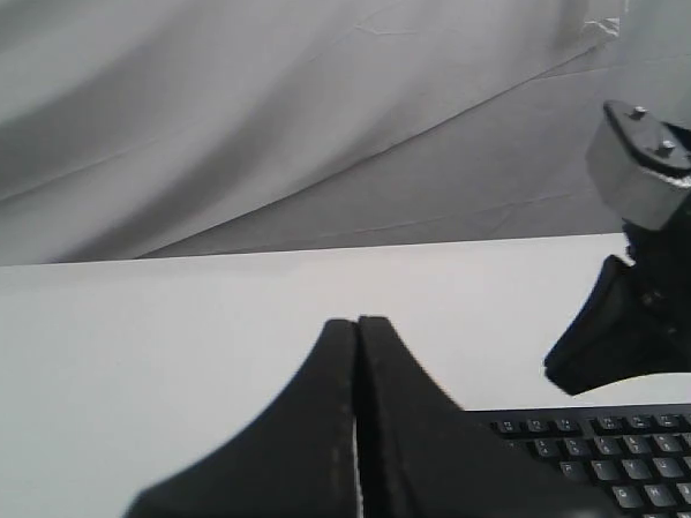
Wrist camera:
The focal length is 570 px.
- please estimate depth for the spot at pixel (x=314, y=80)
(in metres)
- approx. 0.669 m
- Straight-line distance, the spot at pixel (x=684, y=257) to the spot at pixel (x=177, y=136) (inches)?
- approx. 26.5 in
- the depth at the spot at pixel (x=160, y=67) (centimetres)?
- approx. 67.4 cm
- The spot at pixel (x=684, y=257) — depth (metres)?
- approx. 0.139 m
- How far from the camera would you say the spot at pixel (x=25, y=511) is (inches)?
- approx. 12.7 in
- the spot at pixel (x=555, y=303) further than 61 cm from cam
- no
